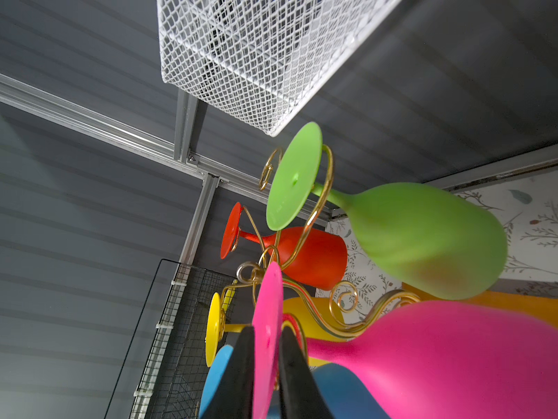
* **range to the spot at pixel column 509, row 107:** 0.30 m
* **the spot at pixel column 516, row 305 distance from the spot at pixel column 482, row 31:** 0.28 m
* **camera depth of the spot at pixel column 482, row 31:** 0.23 m
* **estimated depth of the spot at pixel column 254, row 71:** 0.16 m
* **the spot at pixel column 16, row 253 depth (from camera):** 0.45 m
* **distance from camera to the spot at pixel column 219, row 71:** 0.16 m
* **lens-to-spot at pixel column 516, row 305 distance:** 0.30 m
